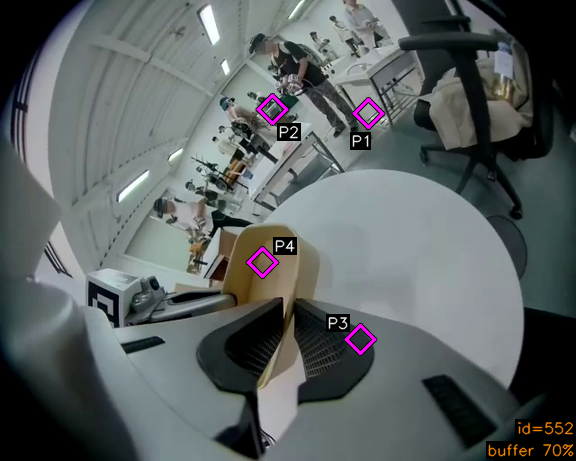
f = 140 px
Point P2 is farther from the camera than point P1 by 99 cm.
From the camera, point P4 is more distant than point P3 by 11 cm.
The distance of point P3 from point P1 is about 227 cm.
